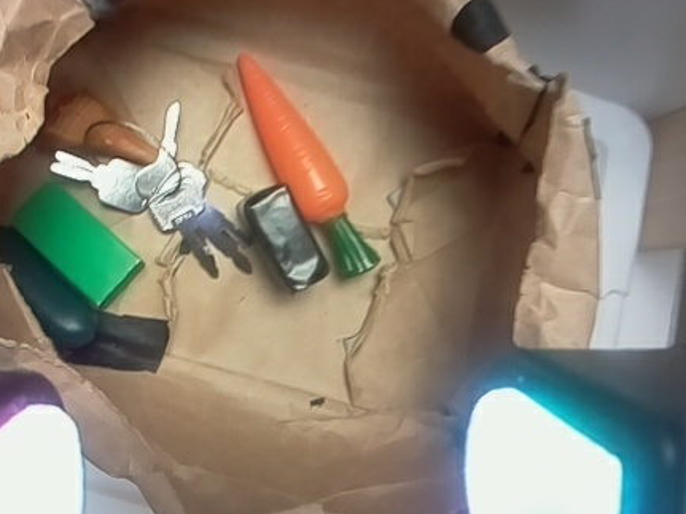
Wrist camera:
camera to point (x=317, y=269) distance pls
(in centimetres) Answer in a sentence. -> In this image, the depth of point (x=317, y=269) is roughly 24.3 centimetres.
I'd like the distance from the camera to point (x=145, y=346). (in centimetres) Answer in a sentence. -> Along the camera's viewing axis, point (x=145, y=346) is 25.2 centimetres out.
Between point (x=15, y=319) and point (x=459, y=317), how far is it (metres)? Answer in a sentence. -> Point (x=459, y=317) and point (x=15, y=319) sit about 0.221 metres from each other.
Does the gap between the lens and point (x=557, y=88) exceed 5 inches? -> yes
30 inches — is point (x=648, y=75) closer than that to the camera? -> yes
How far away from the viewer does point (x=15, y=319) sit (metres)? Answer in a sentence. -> Seen from the camera, point (x=15, y=319) lies at a depth of 0.132 metres.
